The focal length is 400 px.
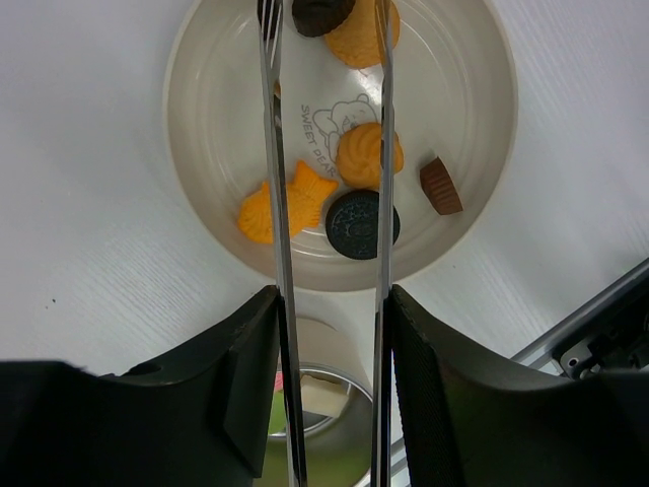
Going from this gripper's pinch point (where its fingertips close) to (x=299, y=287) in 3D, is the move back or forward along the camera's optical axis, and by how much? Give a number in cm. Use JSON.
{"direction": "forward", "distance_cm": 10.0}

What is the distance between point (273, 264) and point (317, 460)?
153 millimetres

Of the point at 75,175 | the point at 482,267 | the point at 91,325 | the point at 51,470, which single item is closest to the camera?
the point at 51,470

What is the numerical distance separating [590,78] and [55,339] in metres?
0.40

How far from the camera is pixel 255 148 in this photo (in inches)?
9.29

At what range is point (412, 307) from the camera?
11.8 centimetres

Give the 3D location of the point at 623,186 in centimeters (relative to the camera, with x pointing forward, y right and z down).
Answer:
(28.7, 21.5, -4.3)

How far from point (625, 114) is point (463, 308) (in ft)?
0.57

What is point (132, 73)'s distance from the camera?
21.8 cm

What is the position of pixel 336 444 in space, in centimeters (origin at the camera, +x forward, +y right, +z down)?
(29.0, 0.5, 14.8)

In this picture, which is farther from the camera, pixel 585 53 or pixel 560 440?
pixel 585 53

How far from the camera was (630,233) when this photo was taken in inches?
11.92

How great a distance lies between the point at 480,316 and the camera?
1.008 feet

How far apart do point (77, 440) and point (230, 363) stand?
0.04 meters

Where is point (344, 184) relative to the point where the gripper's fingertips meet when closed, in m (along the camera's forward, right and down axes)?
(0.101, 0.008, -0.057)

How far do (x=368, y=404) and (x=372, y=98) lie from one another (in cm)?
20.0

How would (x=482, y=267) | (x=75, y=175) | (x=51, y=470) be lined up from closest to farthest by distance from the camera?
(x=51, y=470)
(x=75, y=175)
(x=482, y=267)

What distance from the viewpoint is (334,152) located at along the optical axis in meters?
0.24

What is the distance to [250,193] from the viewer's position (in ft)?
0.80

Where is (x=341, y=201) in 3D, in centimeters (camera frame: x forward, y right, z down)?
(24.2, 0.7, -2.6)

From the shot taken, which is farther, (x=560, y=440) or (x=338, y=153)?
(x=338, y=153)

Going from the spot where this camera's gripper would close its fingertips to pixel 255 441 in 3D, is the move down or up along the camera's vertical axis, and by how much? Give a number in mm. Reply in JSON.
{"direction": "down", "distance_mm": 33}

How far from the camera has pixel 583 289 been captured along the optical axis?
1.030 feet

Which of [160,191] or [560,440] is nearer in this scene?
[560,440]

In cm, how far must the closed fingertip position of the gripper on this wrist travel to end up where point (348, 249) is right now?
10.5

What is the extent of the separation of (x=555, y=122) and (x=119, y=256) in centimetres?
29.9

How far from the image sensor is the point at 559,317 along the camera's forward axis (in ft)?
1.05
